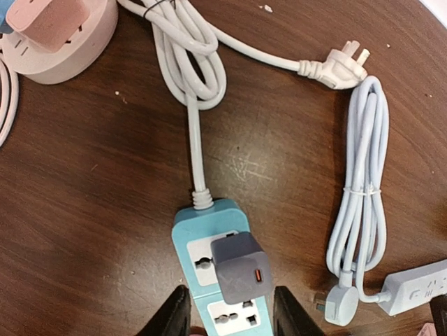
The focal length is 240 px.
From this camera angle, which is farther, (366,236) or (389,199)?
(389,199)

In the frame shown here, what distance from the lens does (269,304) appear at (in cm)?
17.9

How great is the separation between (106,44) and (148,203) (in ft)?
0.428

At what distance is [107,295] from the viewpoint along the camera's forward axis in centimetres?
16.6

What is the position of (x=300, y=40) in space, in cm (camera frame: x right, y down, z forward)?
(6.0, -11.4, 17.2)

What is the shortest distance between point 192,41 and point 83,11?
0.084m

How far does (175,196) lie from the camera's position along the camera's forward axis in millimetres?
168

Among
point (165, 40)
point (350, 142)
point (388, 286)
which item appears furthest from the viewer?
point (388, 286)

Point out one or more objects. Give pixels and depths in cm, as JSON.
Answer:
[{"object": "three-pin plug", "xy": [339, 67], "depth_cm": 15.4}]

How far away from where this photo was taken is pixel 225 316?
149mm

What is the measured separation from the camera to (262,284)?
115mm

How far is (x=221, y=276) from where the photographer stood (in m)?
0.112

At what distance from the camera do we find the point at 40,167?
0.149 meters

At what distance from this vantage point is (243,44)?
161 millimetres

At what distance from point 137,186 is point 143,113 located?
0.054m

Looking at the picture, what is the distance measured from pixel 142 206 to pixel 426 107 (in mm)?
313

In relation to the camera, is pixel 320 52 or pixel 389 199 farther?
pixel 389 199

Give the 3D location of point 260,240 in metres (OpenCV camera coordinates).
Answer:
(0.024, 0.052, 0.181)
